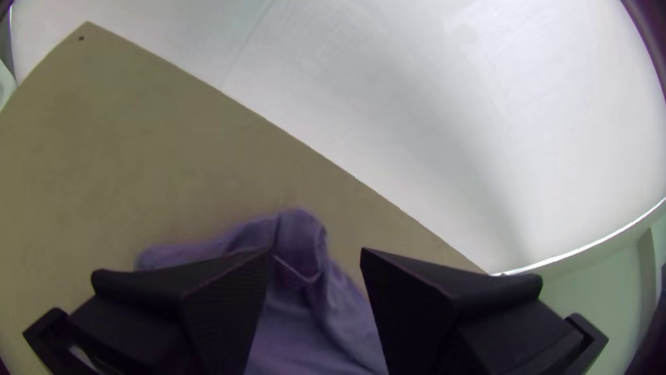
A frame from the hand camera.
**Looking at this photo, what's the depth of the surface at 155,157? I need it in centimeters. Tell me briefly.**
The distance from the camera to the surface at 155,157 is 15.0 cm.

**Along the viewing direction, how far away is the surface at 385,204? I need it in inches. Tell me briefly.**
The z-distance from the camera to the surface at 385,204 is 12.0 in.

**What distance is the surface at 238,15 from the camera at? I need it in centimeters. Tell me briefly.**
The distance between the lens and the surface at 238,15 is 17.2 cm.

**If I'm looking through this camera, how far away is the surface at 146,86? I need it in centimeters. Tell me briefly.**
From the viewpoint of this photo, the surface at 146,86 is 15.6 cm away.

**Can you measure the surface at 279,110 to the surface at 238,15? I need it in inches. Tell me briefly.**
As the crow flies, the surface at 279,110 to the surface at 238,15 is 4.9 in.

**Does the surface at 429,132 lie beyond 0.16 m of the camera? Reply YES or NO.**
YES

